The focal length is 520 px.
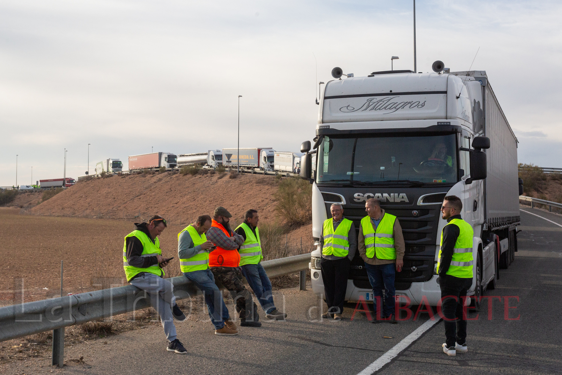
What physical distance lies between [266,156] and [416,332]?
185 ft

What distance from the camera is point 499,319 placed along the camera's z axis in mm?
7863

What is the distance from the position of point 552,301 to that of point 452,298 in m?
4.49

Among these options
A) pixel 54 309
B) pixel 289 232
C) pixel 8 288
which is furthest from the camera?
pixel 289 232

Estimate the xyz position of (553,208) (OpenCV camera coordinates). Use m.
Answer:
(23.75, 1.86, 45.66)

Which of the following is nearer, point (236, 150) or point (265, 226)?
point (265, 226)

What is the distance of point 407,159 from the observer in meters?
7.88

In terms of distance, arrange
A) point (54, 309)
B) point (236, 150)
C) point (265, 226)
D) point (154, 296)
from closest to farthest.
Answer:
point (54, 309)
point (154, 296)
point (265, 226)
point (236, 150)

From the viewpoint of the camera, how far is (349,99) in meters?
8.47

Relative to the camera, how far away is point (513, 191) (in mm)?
16375

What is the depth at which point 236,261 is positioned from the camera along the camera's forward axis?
739 centimetres

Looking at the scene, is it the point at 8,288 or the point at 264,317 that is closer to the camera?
the point at 264,317

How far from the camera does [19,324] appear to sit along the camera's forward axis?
16.3ft

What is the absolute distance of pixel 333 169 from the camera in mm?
8188

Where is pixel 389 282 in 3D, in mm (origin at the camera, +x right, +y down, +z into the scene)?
(1566, 1377, 7574)

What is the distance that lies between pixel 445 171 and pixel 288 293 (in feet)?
13.3

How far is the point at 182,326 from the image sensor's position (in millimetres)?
7340

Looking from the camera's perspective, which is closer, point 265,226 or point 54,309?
point 54,309

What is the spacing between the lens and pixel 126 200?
68188 millimetres

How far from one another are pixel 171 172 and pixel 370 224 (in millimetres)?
69377

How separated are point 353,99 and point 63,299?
523cm

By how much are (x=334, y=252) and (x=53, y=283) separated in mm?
8530

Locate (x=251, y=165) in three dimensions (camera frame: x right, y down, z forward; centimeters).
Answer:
(-361, -269, 6469)
